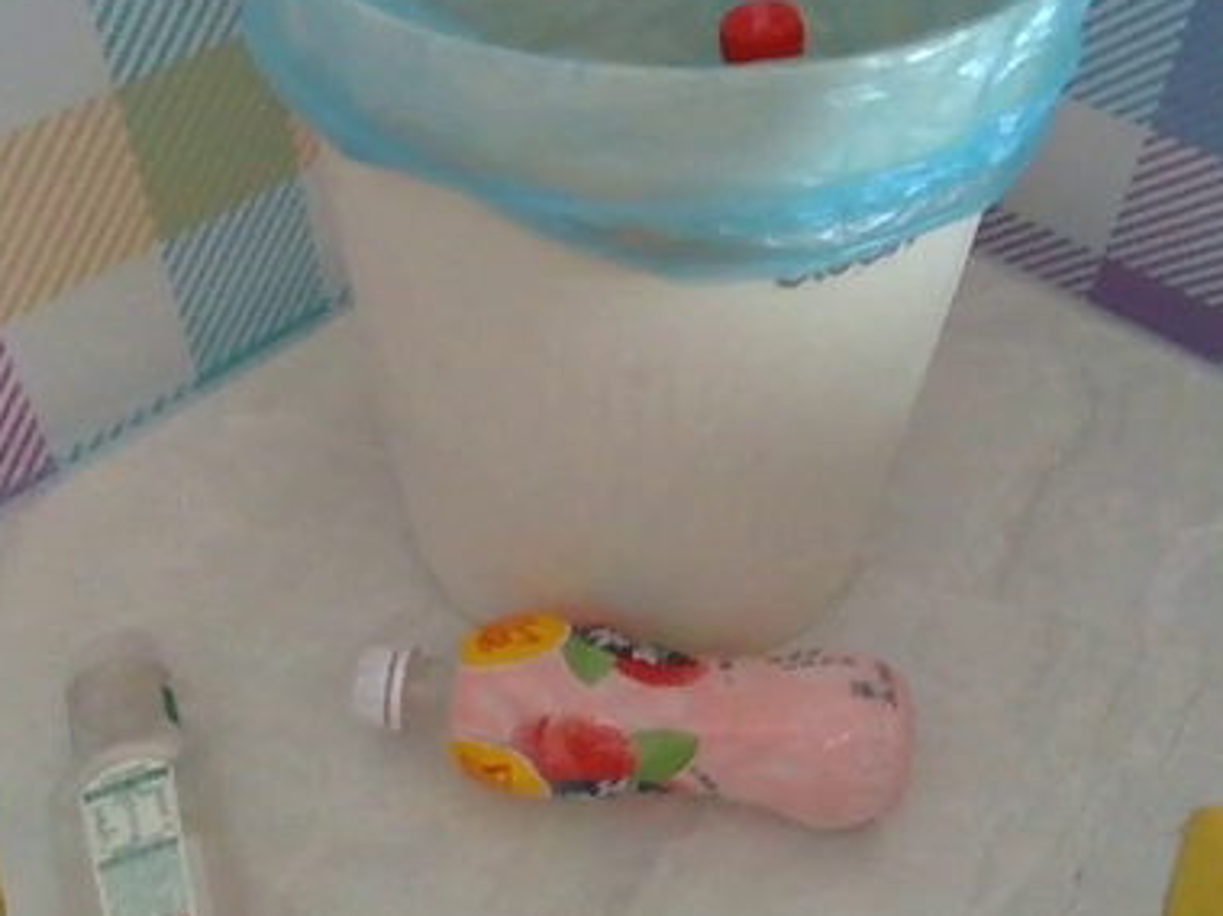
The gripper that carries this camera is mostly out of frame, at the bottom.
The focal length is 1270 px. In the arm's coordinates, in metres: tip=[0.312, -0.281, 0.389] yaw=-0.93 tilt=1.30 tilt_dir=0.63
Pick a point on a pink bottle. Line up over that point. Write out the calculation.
Pink bottle: pixel (566, 707)
Spot straight below the gripper: below the image
Gap right in the image ~ -0.002 m
Gap up in the image ~ 0.223 m
Image right, in the arm's axes = (cos(yaw), sin(yaw)) = (cos(-0.93), sin(-0.93)) = (0.598, -0.802)
Image up, in the arm's axes = (-sin(yaw), cos(yaw)) = (0.802, 0.598)
Move = gap right * image right + gap up * image up = -0.002 * (0.598, -0.802) + 0.223 * (0.802, 0.598) = (0.178, 0.135) m
Target = tip + move = (0.312, -0.281) + (0.178, 0.135) = (0.490, -0.146) m
Distance to move = sqrt(0.178**2 + 0.135**2) = 0.223 m
Lined up to begin with (within 0.02 m)? 0.223 >= 0.02, so no
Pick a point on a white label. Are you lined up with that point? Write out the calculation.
White label: pixel (127, 804)
Spot straight below the gripper: below the image
Gap right in the image ~ -0.152 m
Gap up in the image ~ 0.187 m
Image right, in the arm's axes = (cos(yaw), sin(yaw)) = (cos(-0.93), sin(-0.93)) = (0.598, -0.802)
Image up, in the arm's axes = (-sin(yaw), cos(yaw)) = (0.802, 0.598)
Move = gap right * image right + gap up * image up = -0.152 * (0.598, -0.802) + 0.187 * (0.802, 0.598) = (0.059, 0.234) m
Target = tip + move = (0.312, -0.281) + (0.059, 0.234) = (0.371, -0.047) m
Distance to move = sqrt(0.059**2 + 0.234**2) = 0.241 m
Lined up (within 0.02 m)? 0.241 >= 0.02, so no
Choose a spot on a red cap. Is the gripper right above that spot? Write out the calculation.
Red cap: pixel (766, 30)
Spot straight below the gripper: below the image
Gap right in the image ~ 0.069 m
Gap up in the image ~ 0.367 m
Image right, in the arm's axes = (cos(yaw), sin(yaw)) = (cos(-0.93), sin(-0.93)) = (0.598, -0.802)
Image up, in the arm's axes = (-sin(yaw), cos(yaw)) = (0.802, 0.598)
Move = gap right * image right + gap up * image up = 0.069 * (0.598, -0.802) + 0.367 * (0.802, 0.598) = (0.336, 0.164) m
Target = tip + move = (0.312, -0.281) + (0.336, 0.164) = (0.648, -0.117) m
Distance to move = sqrt(0.336**2 + 0.164**2) = 0.374 m
Lined up (within 0.02 m)? 0.374 >= 0.02, so no
